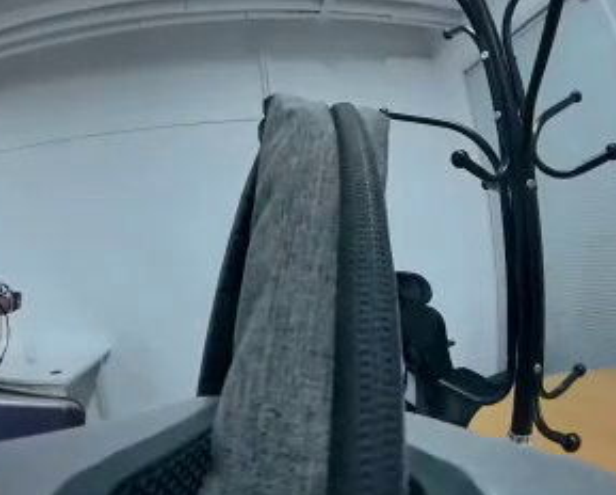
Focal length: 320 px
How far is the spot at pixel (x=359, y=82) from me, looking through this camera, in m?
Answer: I'd say 2.1 meters.
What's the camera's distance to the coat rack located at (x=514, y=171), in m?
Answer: Its depth is about 0.4 meters.
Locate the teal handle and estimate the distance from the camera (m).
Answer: There isn't a teal handle in this view.
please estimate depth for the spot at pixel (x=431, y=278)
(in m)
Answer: About 2.0 meters from the camera.
